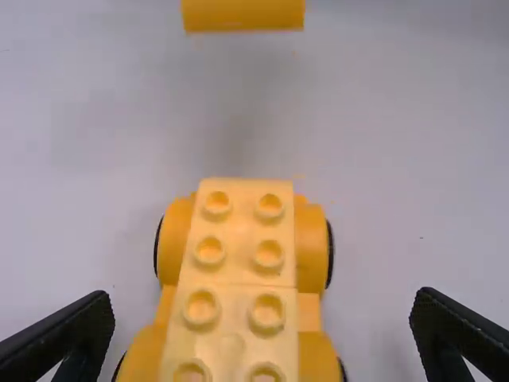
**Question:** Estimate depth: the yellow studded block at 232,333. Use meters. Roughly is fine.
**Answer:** about 0.08 metres

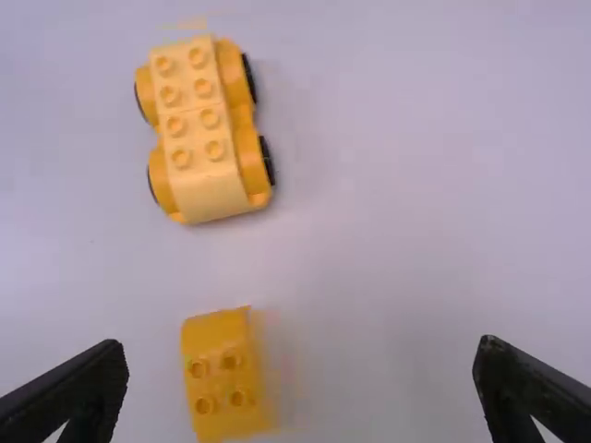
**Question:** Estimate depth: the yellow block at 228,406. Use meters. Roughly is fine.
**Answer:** about 0.16 metres

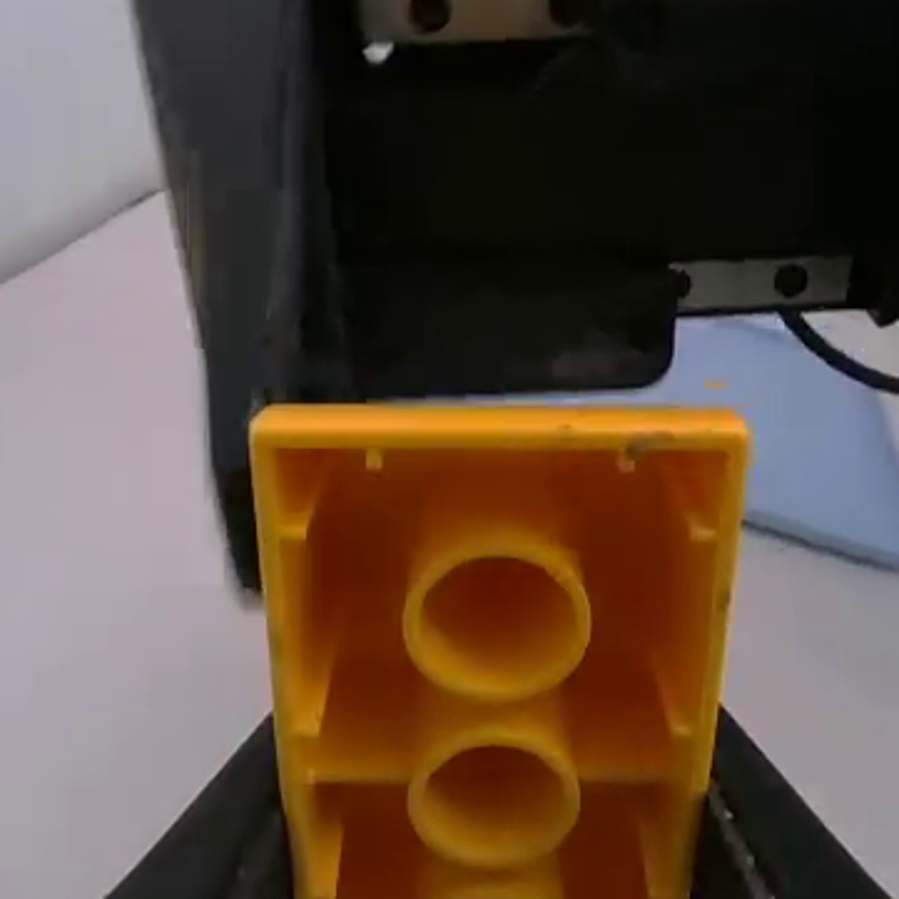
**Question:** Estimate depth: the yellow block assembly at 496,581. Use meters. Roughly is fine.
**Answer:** about 0.07 metres

